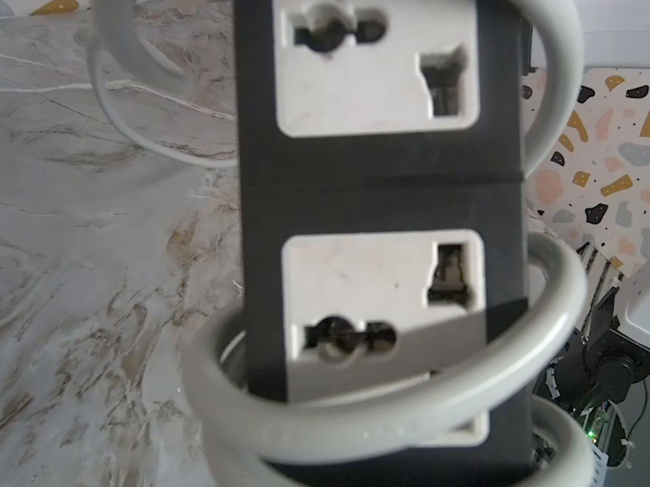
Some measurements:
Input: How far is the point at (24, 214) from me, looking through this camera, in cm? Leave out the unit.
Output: 44.1
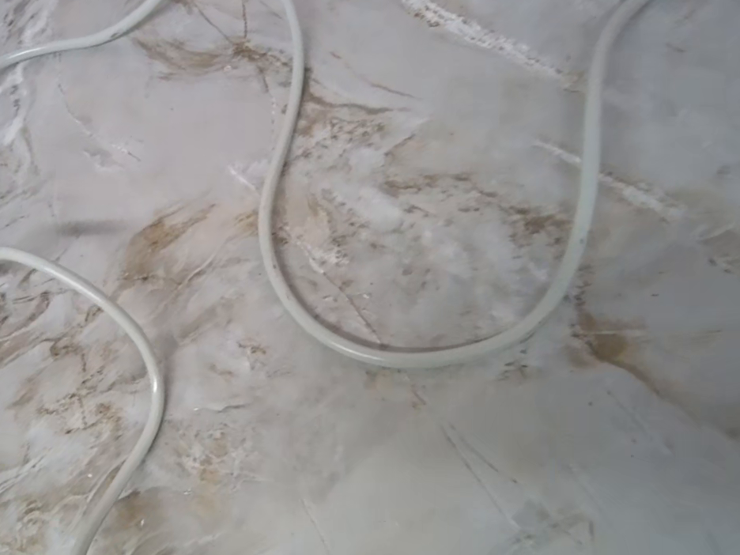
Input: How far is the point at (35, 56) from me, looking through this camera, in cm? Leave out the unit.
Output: 36.4
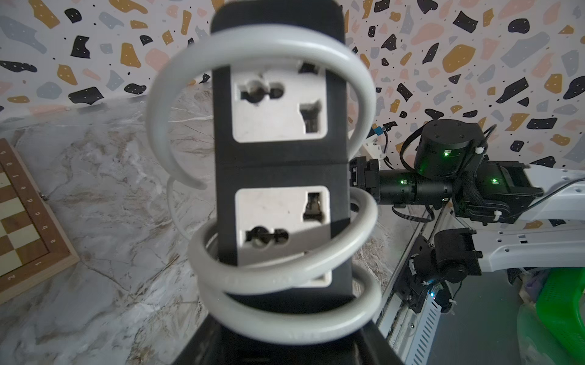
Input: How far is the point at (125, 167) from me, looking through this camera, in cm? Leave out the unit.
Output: 40.7
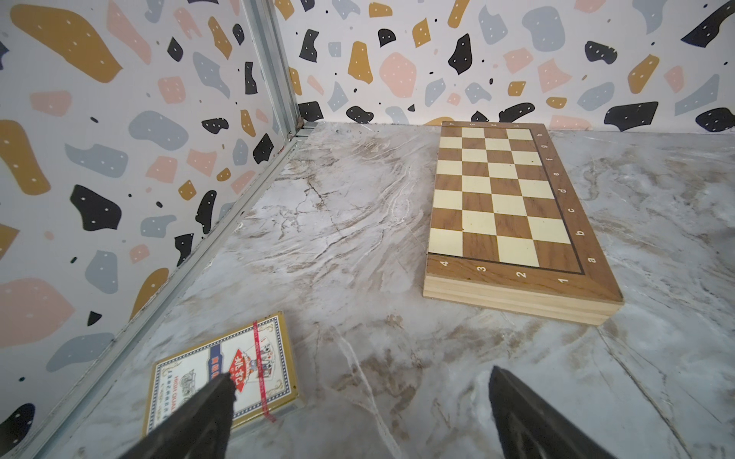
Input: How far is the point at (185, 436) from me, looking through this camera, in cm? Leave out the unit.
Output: 6.3
